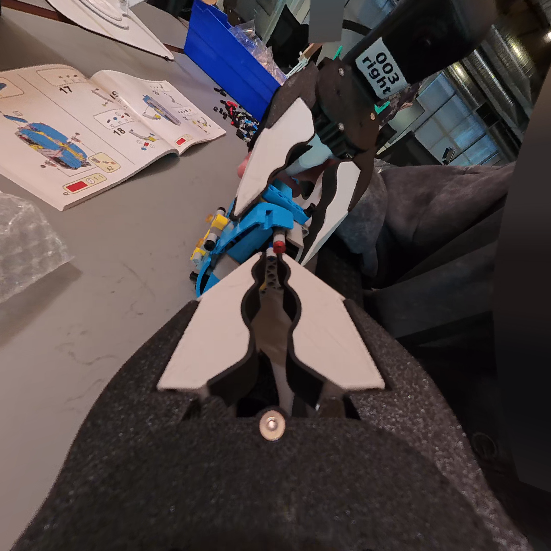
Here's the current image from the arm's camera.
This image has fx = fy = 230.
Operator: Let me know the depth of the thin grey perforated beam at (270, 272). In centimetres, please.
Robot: Roughly 14.4 centimetres.
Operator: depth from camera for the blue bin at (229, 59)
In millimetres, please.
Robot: Roughly 553 millimetres.
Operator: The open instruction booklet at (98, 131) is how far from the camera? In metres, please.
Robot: I'd estimate 0.238 metres.
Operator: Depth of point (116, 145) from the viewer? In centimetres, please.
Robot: Point (116, 145) sits about 24.3 centimetres away.
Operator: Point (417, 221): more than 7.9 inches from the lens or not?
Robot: yes
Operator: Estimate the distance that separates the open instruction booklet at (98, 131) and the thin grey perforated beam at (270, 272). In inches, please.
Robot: 9.8 inches or so.
